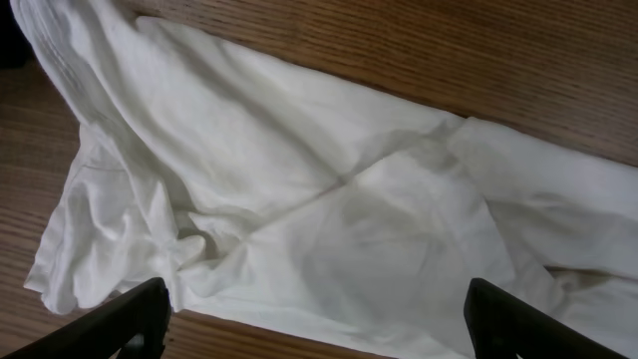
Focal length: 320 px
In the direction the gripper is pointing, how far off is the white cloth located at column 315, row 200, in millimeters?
93
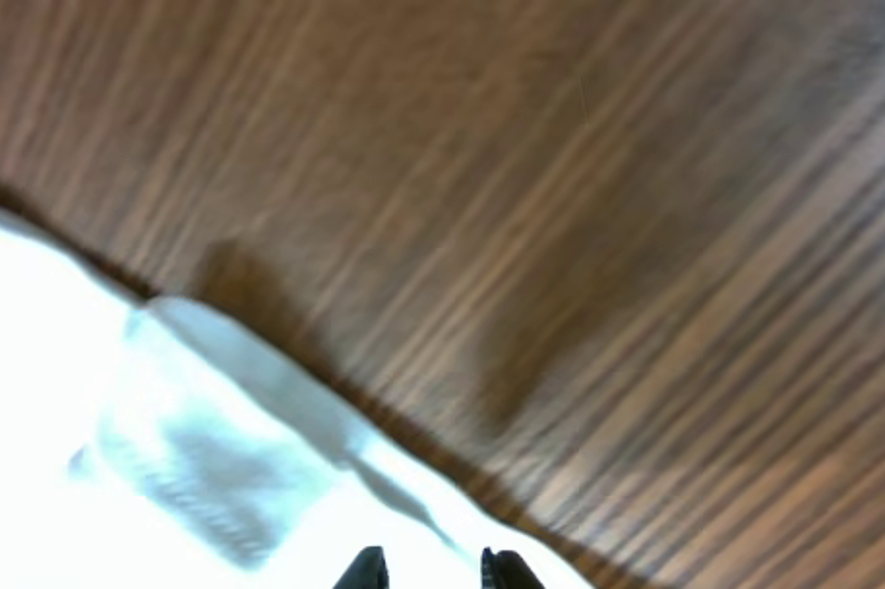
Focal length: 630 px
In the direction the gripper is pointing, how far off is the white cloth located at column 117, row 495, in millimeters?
25
